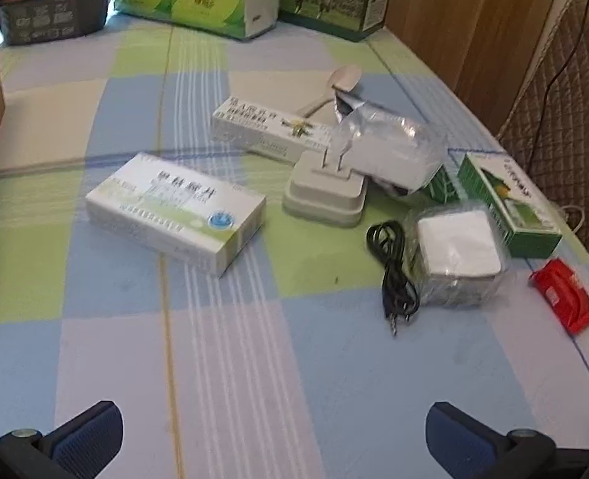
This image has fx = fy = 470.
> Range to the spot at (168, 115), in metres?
Estimated at 0.451 m.
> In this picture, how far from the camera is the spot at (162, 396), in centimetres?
Approximately 24.2 cm.
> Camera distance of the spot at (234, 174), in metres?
I'd estimate 0.396 m.
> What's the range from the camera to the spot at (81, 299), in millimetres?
Depth: 282 mm.
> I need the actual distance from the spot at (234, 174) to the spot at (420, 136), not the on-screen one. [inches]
I'd say 6.5 in.
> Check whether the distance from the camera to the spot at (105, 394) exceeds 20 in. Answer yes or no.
no
